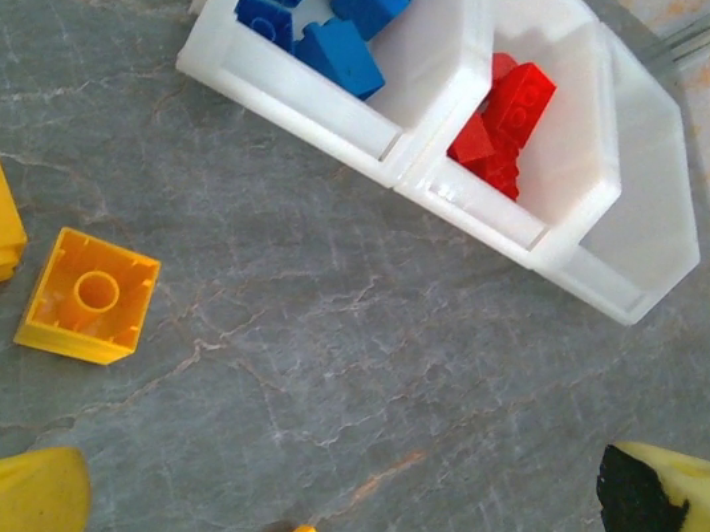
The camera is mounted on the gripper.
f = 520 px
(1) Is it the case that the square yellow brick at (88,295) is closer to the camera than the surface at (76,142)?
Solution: yes
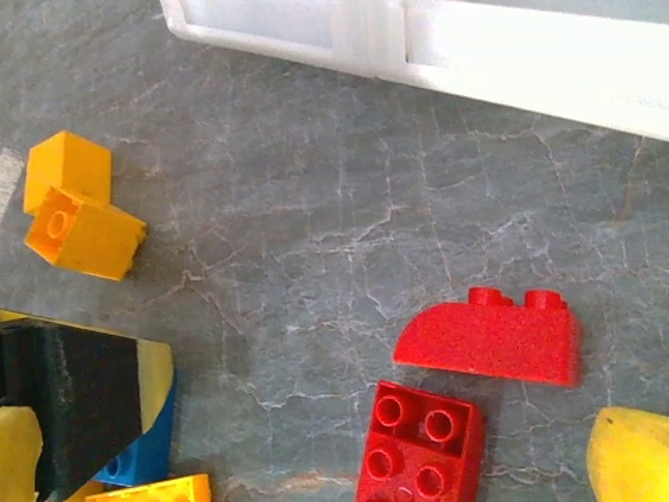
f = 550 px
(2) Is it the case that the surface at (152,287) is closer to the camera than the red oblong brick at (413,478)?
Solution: no
